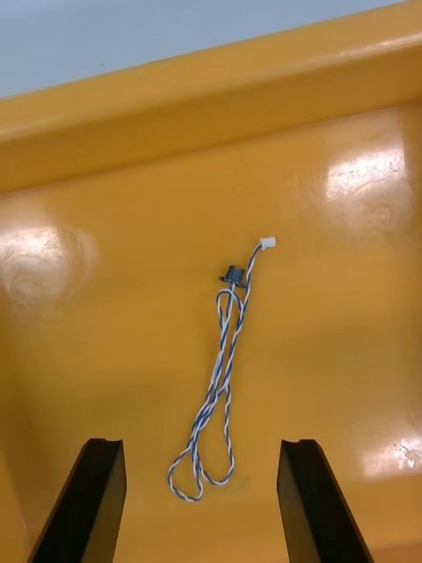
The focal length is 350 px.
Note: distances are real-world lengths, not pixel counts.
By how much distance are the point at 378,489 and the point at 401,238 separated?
158 millimetres

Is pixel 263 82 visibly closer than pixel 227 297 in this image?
Yes

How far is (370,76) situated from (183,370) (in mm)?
174

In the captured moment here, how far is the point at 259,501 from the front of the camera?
221 millimetres

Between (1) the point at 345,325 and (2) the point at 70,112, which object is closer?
(2) the point at 70,112

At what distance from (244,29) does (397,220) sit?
0.437 ft

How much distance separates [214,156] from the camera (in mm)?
191

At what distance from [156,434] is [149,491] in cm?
4.1

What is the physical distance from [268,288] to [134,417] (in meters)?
0.114

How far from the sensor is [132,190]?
0.639ft

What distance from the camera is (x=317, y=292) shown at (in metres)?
0.201

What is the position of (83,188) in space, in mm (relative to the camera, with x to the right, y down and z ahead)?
(-68, -52, 195)

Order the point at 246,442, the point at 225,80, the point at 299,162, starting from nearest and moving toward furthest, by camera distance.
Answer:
the point at 225,80, the point at 299,162, the point at 246,442

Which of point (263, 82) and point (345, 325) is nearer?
point (263, 82)

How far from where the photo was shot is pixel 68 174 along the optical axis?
18.8 cm

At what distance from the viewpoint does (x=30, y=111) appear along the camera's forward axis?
0.418 feet

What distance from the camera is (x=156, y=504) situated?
8.77 inches

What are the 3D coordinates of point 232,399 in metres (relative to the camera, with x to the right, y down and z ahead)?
(0.018, 0.072, 0.211)

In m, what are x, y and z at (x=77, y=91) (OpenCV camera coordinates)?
(-0.046, -0.069, 0.126)

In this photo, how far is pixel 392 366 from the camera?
207 mm

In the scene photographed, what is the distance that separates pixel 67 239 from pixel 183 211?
0.069m

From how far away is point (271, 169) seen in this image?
19.2 centimetres

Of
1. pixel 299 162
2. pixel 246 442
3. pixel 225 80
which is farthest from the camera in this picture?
pixel 246 442
